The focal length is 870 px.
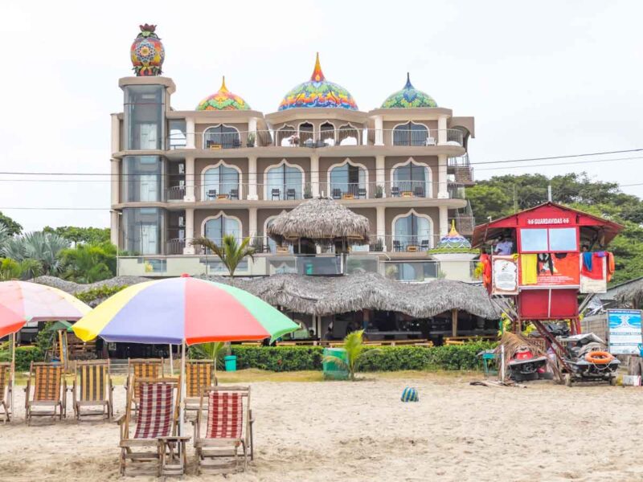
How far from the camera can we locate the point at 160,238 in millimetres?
44938

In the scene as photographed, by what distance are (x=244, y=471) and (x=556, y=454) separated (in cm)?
366

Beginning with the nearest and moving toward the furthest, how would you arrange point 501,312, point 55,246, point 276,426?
point 276,426 < point 501,312 < point 55,246

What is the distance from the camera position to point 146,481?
8852 mm

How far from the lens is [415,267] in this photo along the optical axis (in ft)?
102

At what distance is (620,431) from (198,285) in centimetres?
657

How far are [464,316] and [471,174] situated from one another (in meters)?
21.0

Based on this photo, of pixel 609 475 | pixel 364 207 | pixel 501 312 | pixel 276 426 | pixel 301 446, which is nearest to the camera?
pixel 609 475

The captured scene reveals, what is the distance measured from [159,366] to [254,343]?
1097cm

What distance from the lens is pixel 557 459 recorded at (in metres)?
9.84

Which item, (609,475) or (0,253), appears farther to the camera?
(0,253)

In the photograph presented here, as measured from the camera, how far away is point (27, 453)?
10.5m

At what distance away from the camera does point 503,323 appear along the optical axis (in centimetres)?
2411

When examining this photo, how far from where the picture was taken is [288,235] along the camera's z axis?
28.4 meters

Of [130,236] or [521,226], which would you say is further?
[130,236]

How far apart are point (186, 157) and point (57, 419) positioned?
32788mm

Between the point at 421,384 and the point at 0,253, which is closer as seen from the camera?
the point at 421,384

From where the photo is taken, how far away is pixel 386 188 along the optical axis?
45.5m

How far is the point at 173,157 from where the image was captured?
46031mm

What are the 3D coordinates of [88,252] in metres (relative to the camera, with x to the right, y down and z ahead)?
(-9.93, 0.50, 37.03)

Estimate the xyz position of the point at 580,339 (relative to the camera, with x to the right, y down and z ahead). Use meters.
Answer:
(5.99, 2.28, 20.14)

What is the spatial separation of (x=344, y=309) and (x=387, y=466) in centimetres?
1568

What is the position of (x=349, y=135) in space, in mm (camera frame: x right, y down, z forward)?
(1483, -5654, 46594)
